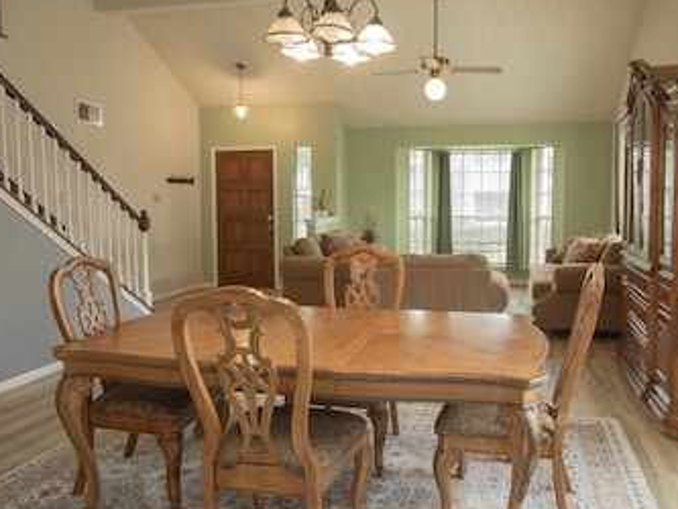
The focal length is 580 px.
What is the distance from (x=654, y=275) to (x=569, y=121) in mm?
5441

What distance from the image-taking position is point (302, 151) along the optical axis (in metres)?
8.58

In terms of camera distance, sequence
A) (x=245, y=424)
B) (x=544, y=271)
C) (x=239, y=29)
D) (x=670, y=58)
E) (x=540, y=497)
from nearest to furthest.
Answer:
(x=245, y=424)
(x=540, y=497)
(x=670, y=58)
(x=544, y=271)
(x=239, y=29)

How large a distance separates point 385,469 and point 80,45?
5.79 metres

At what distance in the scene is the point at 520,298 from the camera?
7.35 m

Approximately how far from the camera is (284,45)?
9.59 feet

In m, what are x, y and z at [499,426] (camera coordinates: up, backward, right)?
(-0.62, -2.04, 0.59)

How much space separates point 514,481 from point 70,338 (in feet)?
5.90

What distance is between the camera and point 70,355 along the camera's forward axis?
7.50 ft

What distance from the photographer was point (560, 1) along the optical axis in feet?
19.6

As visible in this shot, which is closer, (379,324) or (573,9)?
(379,324)

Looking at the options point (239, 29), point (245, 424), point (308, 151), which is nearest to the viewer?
point (245, 424)

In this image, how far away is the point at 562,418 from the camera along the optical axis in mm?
2094

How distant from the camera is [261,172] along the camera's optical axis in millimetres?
8629

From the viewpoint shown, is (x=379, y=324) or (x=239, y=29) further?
(x=239, y=29)

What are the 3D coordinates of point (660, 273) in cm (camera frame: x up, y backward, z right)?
(-12, -332, 196)

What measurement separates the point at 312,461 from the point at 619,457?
1791mm

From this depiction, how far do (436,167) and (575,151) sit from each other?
93.6 inches

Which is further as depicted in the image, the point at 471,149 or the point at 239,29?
the point at 471,149

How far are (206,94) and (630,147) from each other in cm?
591

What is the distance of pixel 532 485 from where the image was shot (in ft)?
8.32

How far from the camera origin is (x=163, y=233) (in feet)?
26.3

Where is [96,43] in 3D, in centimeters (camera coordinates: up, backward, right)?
(235, -675, -266)
